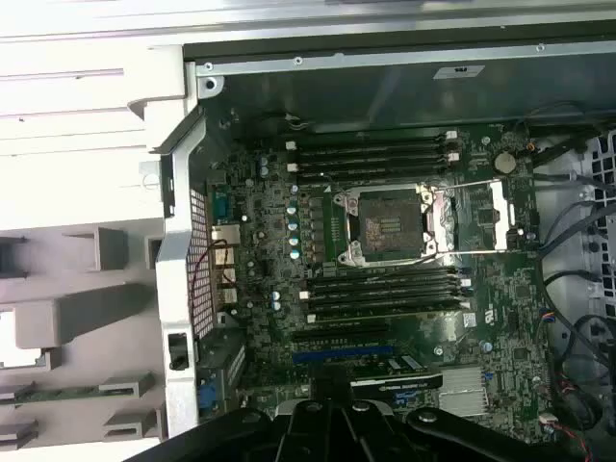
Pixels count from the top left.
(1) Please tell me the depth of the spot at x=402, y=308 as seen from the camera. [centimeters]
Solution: The depth is 35.5 centimeters.
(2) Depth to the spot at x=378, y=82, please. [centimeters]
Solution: It's 24.4 centimeters away.
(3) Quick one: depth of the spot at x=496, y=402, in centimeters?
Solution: Looks like 35.5 centimeters.
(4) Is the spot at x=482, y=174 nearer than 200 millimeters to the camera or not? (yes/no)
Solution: No
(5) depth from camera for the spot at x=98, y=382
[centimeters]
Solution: It's roughly 36.1 centimeters from the lens.
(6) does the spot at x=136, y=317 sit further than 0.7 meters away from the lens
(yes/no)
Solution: No
